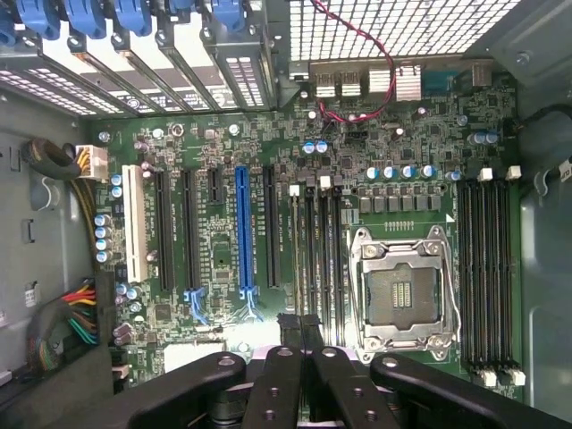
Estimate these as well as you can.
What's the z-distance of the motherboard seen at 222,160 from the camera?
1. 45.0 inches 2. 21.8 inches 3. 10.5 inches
3. 10.5 inches
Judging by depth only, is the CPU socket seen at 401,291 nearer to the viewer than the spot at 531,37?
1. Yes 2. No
2. No
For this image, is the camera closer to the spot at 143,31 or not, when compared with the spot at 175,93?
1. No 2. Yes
2. Yes
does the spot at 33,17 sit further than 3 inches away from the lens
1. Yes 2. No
1. Yes
